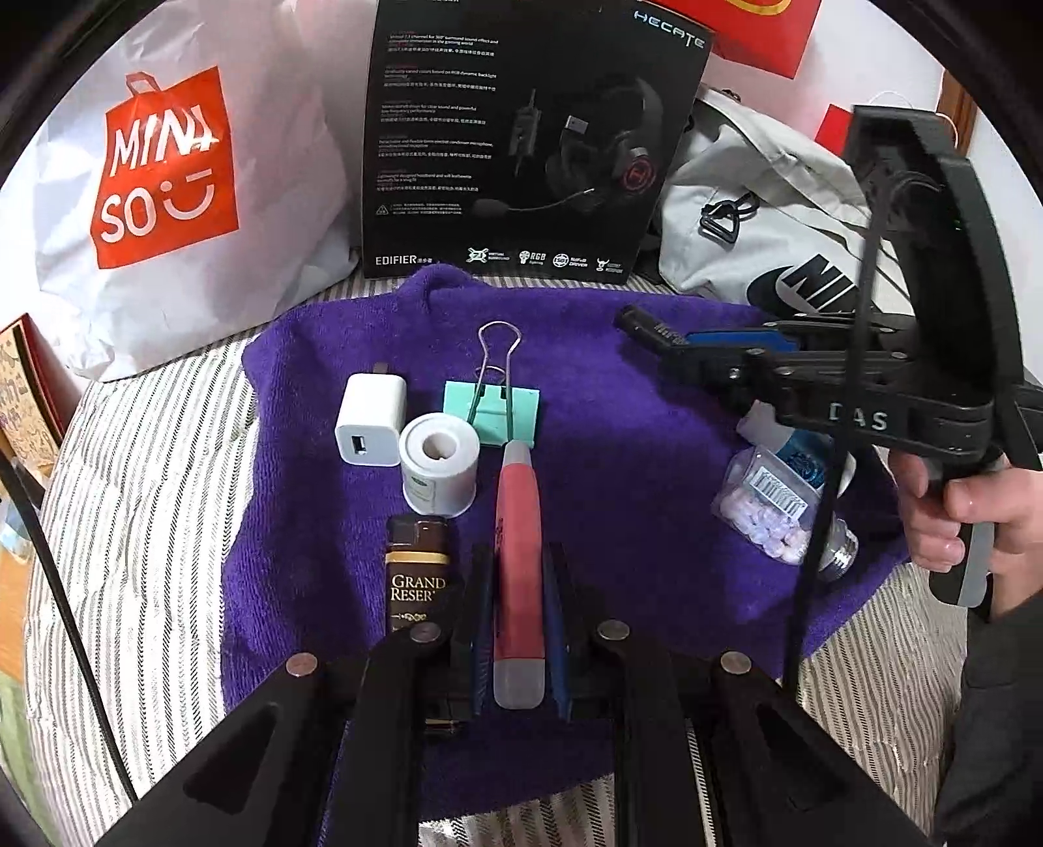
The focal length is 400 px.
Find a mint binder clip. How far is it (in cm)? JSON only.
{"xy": [493, 411], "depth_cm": 17.2}
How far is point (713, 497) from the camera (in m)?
0.182
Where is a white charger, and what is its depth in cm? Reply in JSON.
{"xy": [369, 417], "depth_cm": 14.4}
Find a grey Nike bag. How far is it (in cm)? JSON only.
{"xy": [770, 222], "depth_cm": 22.9}
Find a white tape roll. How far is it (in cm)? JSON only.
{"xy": [439, 463], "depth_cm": 13.5}
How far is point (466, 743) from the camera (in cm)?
10.3
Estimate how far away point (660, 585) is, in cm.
15.1
